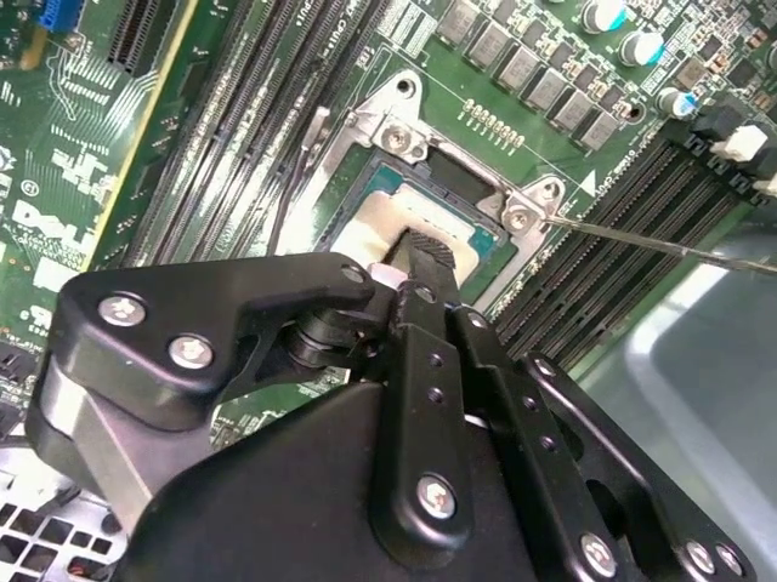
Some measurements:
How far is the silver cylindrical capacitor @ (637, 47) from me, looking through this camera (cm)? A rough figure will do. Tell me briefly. 13 cm from the camera.
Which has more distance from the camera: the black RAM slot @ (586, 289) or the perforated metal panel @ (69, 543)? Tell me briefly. The perforated metal panel lies farther out.
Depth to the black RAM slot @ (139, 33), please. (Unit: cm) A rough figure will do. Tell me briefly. About 12 cm from the camera.
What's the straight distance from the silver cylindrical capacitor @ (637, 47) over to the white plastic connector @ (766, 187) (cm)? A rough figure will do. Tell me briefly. About 6 cm, straight-line.
